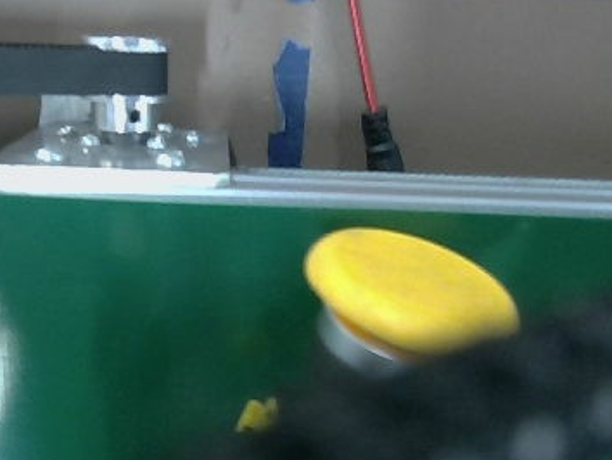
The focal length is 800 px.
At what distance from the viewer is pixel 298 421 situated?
12.7 cm

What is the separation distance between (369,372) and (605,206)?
68 mm

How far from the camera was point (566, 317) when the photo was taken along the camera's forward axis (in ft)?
0.476

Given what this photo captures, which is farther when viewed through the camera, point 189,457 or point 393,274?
point 393,274

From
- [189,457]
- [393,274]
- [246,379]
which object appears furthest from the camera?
[246,379]

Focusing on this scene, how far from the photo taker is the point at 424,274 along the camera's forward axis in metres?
0.150

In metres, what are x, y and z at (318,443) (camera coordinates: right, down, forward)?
(0.002, 0.033, 0.122)

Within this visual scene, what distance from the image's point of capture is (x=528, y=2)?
22.6cm

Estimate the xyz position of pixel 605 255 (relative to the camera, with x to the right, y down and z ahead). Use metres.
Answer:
(0.062, 0.005, 0.171)

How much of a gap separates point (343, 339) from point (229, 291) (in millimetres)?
31

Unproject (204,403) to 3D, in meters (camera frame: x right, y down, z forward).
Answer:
(-0.022, 0.037, 0.170)

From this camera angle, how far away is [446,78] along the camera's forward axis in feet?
0.752

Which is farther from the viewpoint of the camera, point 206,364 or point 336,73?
point 336,73

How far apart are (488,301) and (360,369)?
0.098ft

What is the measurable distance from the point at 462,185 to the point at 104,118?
8.2 cm

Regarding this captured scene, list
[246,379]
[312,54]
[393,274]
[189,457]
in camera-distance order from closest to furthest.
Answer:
[189,457]
[393,274]
[246,379]
[312,54]

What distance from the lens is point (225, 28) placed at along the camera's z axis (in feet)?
0.718

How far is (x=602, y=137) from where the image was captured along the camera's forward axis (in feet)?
0.784

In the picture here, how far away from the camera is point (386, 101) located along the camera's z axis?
0.751ft

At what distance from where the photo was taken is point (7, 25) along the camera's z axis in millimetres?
212

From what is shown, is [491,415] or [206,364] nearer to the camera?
[491,415]
